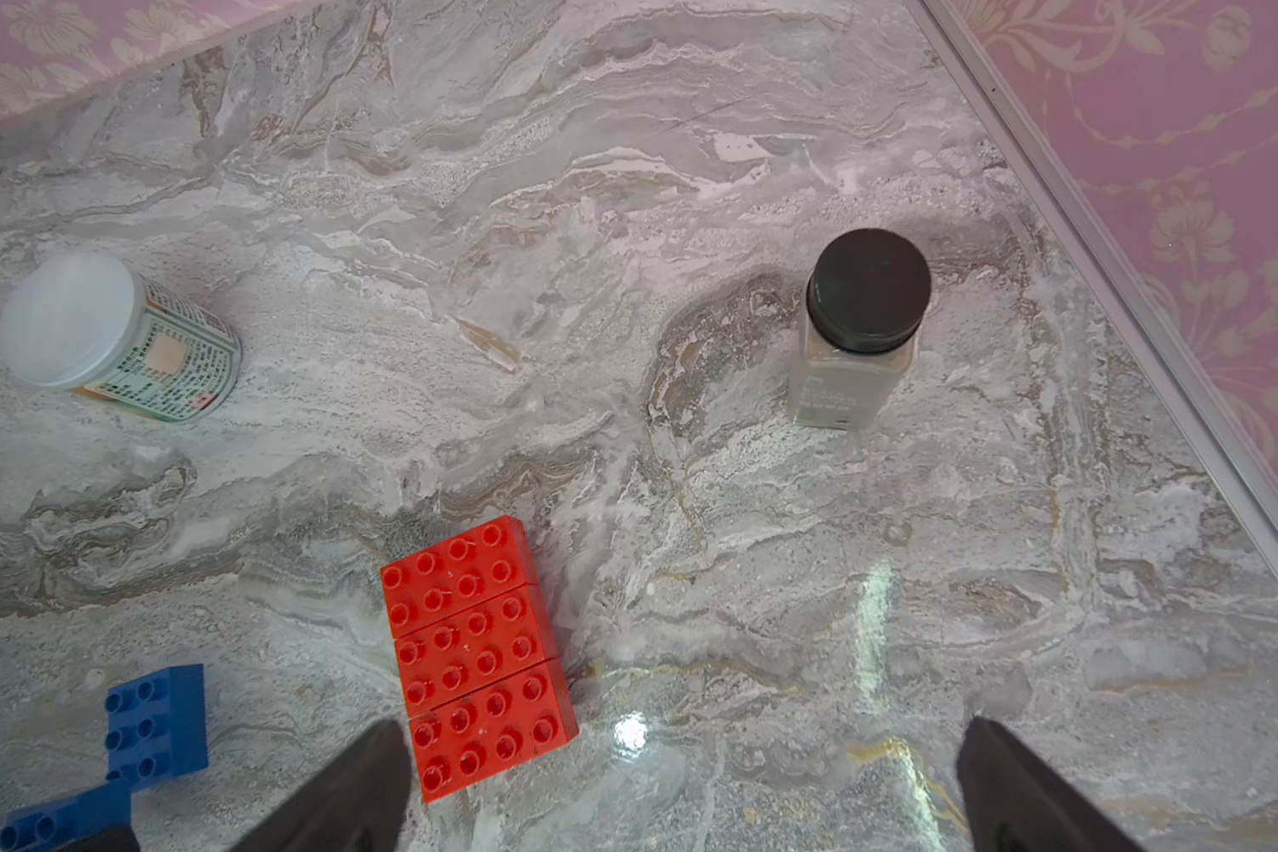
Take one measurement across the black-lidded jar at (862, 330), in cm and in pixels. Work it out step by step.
Actual size ~ 4.1 cm
Opposite edges: (803, 320), (917, 340)
Size in pixels = sqrt((917 - 803)**2 + (340 - 320)**2) = 116 px
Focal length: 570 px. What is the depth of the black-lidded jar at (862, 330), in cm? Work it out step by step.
Depth = focal length * actual size / size in pixels = 570 * 4.1 / 116 = 20.1 cm
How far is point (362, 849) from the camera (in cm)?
8.6
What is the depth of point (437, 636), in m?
0.250
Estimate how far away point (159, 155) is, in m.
0.400
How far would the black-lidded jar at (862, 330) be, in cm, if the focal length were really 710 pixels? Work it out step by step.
Depth = focal length * actual size / size in pixels = 710 * 4.1 / 116 = 25.1 cm
